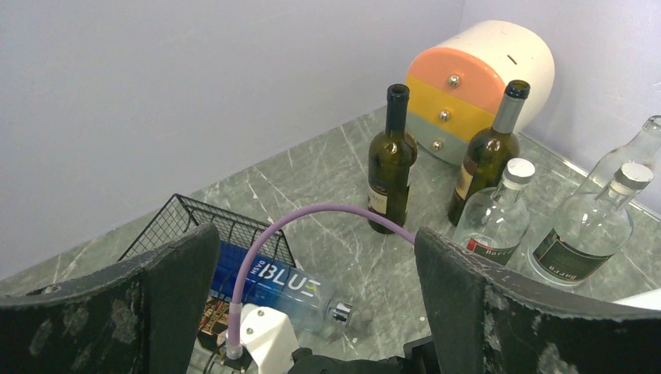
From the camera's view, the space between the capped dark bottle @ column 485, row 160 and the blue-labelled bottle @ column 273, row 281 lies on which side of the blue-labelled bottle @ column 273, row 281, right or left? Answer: right
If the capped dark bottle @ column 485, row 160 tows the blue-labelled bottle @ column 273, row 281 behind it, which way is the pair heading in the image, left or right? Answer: right
